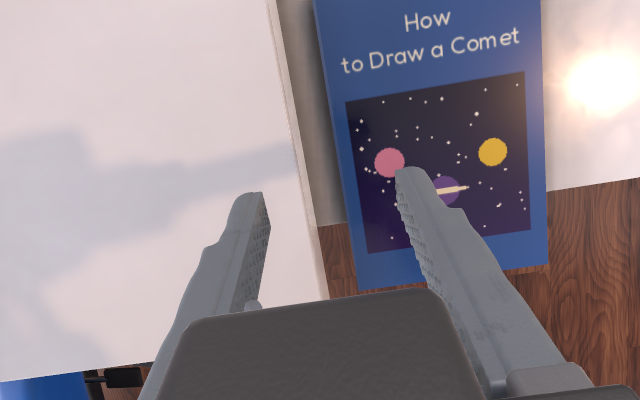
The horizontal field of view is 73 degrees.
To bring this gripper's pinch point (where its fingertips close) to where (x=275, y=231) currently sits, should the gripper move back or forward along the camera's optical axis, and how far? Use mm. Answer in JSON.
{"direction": "forward", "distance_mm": 81}

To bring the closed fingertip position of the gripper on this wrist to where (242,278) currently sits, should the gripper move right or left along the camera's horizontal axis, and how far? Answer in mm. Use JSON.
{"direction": "left", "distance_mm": 25}

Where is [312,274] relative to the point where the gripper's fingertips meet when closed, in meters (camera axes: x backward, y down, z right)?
(-0.088, 0.045, -0.009)

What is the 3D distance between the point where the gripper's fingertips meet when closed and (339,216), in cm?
13.4

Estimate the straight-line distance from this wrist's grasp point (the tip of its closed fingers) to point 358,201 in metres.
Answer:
0.116

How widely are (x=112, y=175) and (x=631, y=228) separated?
1.163 m

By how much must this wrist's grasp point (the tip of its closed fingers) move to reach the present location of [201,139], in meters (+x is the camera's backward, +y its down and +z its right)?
(-0.067, -0.033, -0.069)

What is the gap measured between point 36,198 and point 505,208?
287 millimetres

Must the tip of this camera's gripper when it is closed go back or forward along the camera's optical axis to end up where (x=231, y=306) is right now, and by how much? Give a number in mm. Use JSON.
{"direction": "back", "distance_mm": 63}

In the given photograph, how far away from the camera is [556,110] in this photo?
0.916 ft

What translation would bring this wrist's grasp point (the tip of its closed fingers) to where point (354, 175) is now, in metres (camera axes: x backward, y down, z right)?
(-0.110, -0.016, 0.018)

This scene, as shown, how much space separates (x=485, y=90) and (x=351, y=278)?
85.1 cm

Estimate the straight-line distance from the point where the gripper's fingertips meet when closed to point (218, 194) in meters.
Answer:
0.098

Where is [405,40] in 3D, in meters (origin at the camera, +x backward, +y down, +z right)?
(-0.255, -0.095, 0.051)

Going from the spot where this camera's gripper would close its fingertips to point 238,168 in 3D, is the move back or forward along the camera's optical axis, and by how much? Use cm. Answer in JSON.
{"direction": "forward", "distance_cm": 7.1}

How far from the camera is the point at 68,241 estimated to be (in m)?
0.254

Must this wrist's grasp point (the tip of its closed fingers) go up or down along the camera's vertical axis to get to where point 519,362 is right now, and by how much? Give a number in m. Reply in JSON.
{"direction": "down", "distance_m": 0.029}

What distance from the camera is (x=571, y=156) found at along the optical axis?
0.287 metres

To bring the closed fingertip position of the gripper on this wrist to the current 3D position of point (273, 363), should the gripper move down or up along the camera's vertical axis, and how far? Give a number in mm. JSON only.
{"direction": "down", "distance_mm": 17}

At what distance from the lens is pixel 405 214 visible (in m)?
0.148
